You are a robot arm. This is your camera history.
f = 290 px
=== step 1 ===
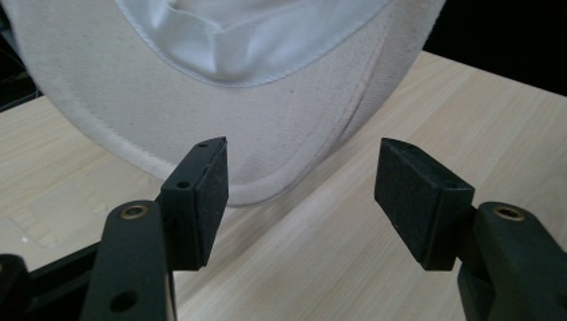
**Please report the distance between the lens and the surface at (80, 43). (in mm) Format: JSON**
{"answer_mm": 178}

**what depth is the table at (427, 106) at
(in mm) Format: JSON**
{"answer_mm": 348}

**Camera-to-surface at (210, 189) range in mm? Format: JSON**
{"answer_mm": 86}

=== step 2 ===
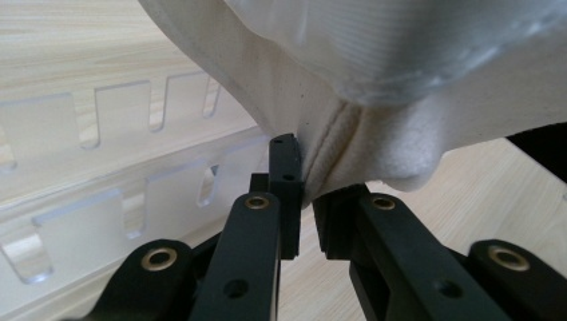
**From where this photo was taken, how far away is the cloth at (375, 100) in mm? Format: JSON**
{"answer_mm": 70}

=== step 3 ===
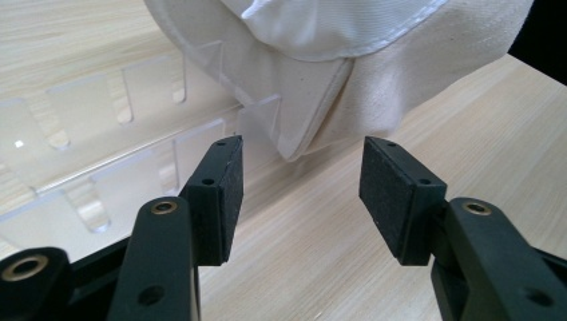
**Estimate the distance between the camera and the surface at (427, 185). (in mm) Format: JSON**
{"answer_mm": 77}

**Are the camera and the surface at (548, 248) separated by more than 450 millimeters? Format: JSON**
{"answer": false}

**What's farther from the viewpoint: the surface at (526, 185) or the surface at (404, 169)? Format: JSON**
{"answer": "surface at (526, 185)"}

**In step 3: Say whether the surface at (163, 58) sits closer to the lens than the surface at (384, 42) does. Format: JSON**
{"answer": false}

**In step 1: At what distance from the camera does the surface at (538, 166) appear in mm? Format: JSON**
{"answer_mm": 279}

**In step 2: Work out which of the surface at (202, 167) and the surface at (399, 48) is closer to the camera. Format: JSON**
{"answer": "surface at (399, 48)"}

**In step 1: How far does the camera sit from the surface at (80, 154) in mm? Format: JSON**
{"answer_mm": 320}

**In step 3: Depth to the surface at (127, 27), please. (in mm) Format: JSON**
{"answer_mm": 305}

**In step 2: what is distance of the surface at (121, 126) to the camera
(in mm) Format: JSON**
{"answer_mm": 173}

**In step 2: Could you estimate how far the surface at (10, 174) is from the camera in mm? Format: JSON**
{"answer_mm": 151}

